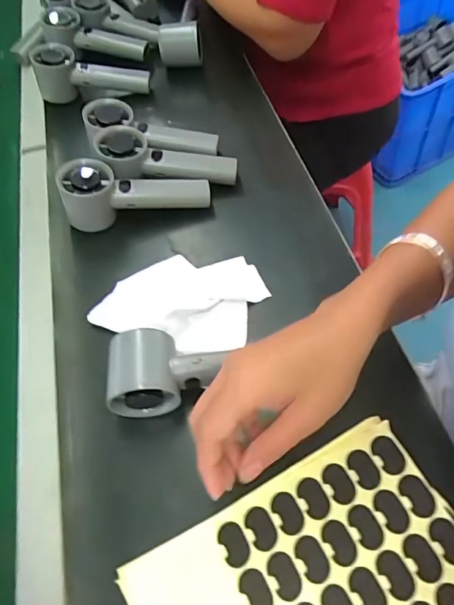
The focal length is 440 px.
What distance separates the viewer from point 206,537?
313mm

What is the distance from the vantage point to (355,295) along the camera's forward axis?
295mm

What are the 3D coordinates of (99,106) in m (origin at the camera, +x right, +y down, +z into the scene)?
(-0.147, -0.226, 0.507)

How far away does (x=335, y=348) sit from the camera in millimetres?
268

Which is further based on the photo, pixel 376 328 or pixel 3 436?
pixel 3 436

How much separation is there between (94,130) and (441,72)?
1627mm

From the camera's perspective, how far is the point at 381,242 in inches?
62.92

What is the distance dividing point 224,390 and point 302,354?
0.052 m

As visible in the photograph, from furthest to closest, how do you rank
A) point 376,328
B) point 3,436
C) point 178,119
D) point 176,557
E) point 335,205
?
point 335,205
point 178,119
point 3,436
point 176,557
point 376,328

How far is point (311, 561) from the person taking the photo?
0.994 ft

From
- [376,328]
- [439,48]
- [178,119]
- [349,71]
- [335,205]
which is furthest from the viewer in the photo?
[439,48]

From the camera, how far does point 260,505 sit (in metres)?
0.324

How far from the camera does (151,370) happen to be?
0.335 m

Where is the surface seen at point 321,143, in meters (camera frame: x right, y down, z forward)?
(0.169, -0.282, 0.781)

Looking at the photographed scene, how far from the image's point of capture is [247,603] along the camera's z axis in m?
0.292

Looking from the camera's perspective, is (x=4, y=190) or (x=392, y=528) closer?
(x=392, y=528)

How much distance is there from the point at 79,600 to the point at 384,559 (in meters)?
0.213

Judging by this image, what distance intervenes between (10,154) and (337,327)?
0.632 meters

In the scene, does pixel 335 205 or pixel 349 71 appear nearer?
pixel 349 71

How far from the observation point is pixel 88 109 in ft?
1.640

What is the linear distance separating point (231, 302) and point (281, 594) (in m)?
0.236

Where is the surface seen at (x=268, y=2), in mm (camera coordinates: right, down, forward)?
(52, -374, 547)

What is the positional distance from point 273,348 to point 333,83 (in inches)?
24.70
